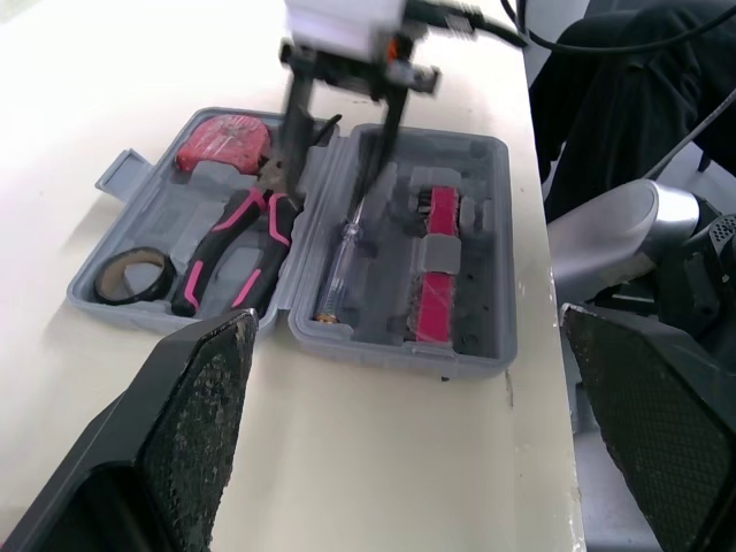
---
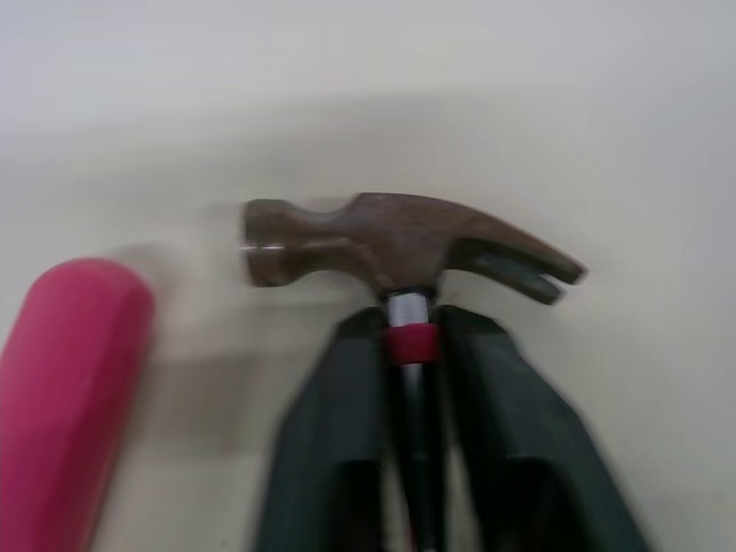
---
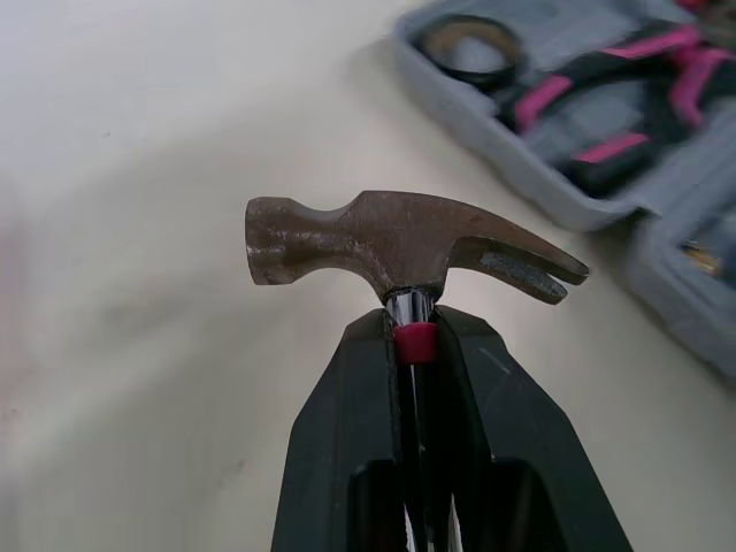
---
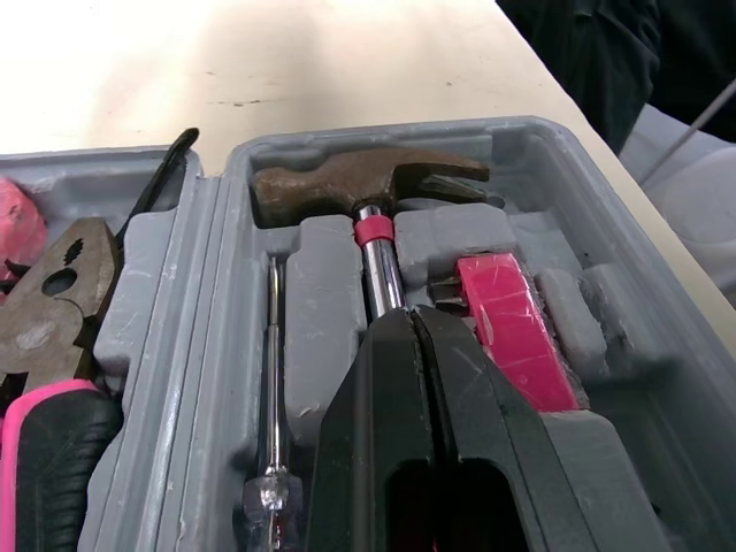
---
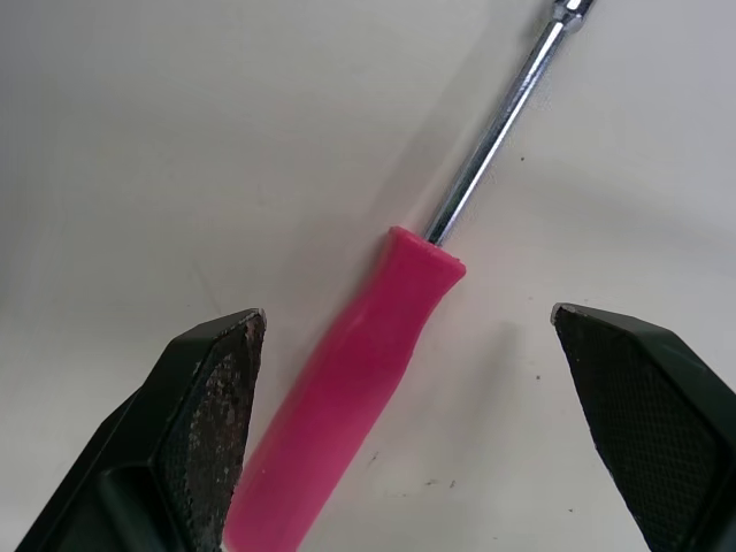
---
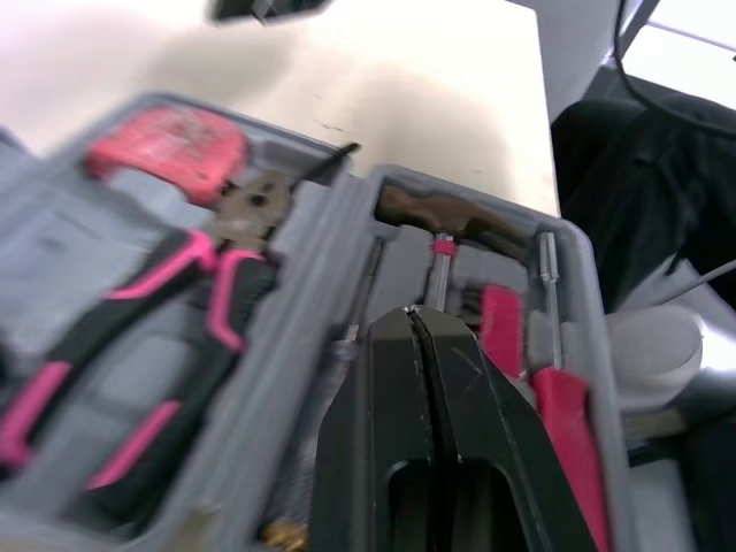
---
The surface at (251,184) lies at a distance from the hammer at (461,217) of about 0.099 metres.
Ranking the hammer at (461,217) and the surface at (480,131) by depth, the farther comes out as the surface at (480,131).
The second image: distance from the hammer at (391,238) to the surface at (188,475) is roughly 0.063 metres
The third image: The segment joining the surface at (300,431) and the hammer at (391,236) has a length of 0.049 metres.
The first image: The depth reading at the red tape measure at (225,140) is 0.323 metres.
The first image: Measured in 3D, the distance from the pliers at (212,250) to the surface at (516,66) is 0.355 metres.
